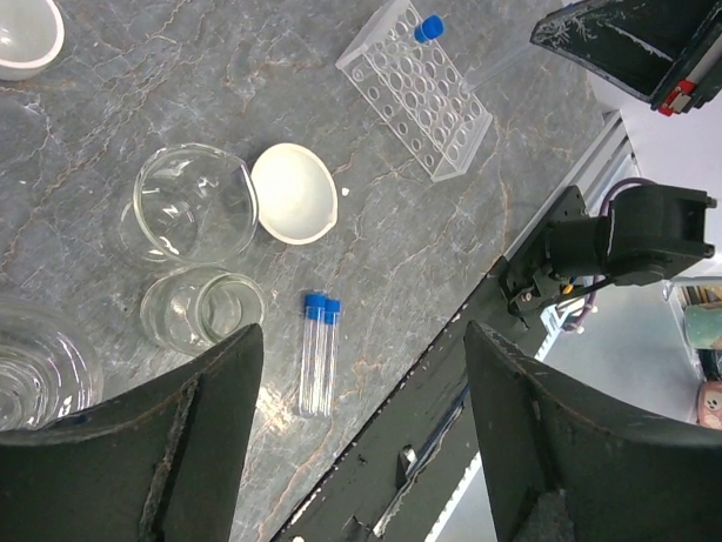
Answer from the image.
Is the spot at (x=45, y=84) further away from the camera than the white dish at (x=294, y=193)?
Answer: No.
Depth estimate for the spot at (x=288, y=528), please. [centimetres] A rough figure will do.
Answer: About 30 cm.
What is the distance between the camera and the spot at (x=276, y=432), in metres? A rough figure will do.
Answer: About 0.30 m.
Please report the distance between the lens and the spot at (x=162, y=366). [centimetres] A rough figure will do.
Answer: About 26 cm.
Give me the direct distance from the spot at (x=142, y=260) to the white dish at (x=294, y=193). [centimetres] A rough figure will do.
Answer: About 10 cm.
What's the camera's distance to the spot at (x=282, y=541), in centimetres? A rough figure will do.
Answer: About 30 cm.
